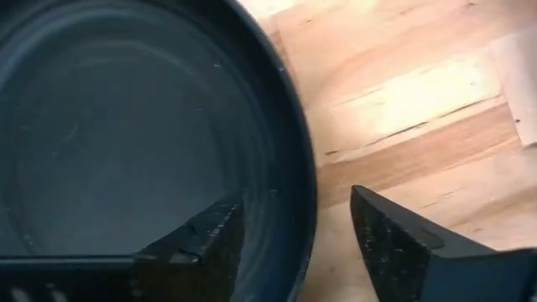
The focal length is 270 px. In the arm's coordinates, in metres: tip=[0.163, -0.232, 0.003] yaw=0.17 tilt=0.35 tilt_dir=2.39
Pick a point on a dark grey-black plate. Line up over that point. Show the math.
Dark grey-black plate: pixel (126, 126)
Going straight down, the gripper lands at: (300, 194)
Gap right in the picture ≈ -0.088 m
Gap up in the picture ≈ 0.029 m
Picture right, in the arm's axes = (cos(yaw), sin(yaw)) = (cos(0.17), sin(0.17)) = (0.986, 0.169)
Picture up, in the arm's axes = (-sin(yaw), cos(yaw)) = (-0.169, 0.986)
Move = gap right · picture right + gap up · picture up = -0.088 · (0.986, 0.169) + 0.029 · (-0.169, 0.986) = (-0.092, 0.014) m
Target = tip + move = (0.163, -0.232) + (-0.092, 0.014) = (0.071, -0.218) m
Distance to move = √((-0.092)² + 0.014²) = 0.093 m
Lined up to begin with (within 0.02 m)? 0.093 ≥ 0.02, so no
